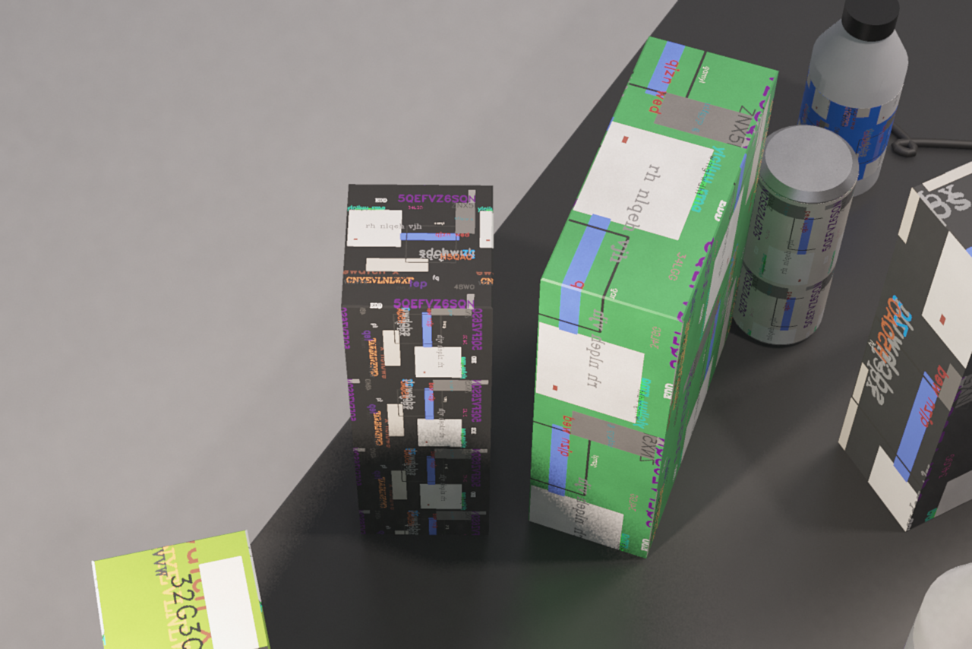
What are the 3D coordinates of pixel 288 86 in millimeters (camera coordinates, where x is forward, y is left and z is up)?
(2122, 216, 261)

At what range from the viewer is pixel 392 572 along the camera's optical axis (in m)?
1.01

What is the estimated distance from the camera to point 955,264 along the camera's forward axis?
875mm

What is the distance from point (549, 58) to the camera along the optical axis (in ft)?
7.05

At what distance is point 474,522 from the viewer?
1.01m

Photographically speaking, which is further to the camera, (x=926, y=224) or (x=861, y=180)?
(x=861, y=180)

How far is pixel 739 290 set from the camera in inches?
42.51

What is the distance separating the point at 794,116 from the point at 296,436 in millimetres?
791

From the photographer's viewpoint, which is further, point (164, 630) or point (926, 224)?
point (926, 224)

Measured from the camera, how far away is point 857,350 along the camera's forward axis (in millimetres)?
1095

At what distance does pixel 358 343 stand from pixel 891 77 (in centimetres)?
38.1

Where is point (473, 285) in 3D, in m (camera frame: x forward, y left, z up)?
(0.866, 0.006, 0.017)

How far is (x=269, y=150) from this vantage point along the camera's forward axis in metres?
2.07

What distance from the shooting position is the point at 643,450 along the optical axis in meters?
0.94

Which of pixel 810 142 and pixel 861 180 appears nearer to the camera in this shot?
pixel 810 142

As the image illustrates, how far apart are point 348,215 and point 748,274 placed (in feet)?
0.88

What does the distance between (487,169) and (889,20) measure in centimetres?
101.6
